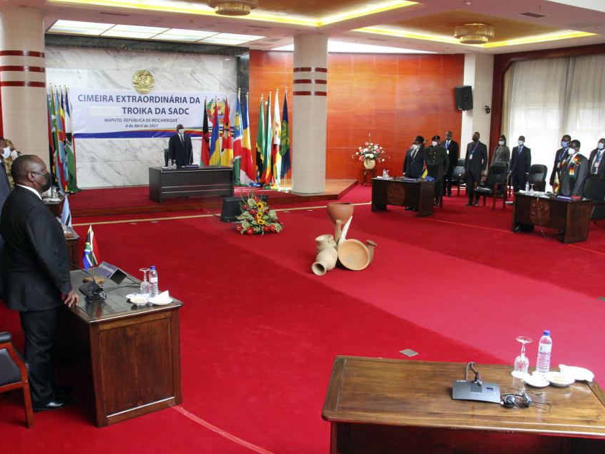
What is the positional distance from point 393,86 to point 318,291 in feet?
37.4

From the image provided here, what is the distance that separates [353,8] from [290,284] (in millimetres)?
6562

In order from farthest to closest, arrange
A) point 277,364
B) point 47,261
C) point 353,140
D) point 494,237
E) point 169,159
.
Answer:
1. point 353,140
2. point 169,159
3. point 494,237
4. point 277,364
5. point 47,261

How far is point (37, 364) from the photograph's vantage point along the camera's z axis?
3451mm

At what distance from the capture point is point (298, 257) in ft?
25.0

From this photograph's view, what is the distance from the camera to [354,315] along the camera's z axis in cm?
544

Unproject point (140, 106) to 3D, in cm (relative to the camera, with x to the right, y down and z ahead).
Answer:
(-413, -305, 1396)

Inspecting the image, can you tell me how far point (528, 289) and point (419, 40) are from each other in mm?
8732

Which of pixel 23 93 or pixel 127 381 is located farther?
pixel 23 93

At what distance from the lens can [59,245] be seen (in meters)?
3.37

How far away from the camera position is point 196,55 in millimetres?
14513

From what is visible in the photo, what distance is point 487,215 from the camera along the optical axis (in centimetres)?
1139

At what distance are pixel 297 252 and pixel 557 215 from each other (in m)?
4.35

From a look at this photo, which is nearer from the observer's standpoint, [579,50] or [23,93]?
[23,93]

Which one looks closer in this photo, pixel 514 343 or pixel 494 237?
pixel 514 343

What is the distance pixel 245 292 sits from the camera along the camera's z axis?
608 cm

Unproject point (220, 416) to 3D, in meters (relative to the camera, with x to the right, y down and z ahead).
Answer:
(-0.53, 1.21, 3.52)

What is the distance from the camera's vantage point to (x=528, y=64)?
14.6m

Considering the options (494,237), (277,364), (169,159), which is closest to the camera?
(277,364)

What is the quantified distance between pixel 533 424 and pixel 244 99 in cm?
1352

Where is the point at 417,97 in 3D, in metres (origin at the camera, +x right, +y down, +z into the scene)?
(3.36, -3.78, 16.14)

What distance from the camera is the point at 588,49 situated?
1307 cm

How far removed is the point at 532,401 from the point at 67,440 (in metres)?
2.56
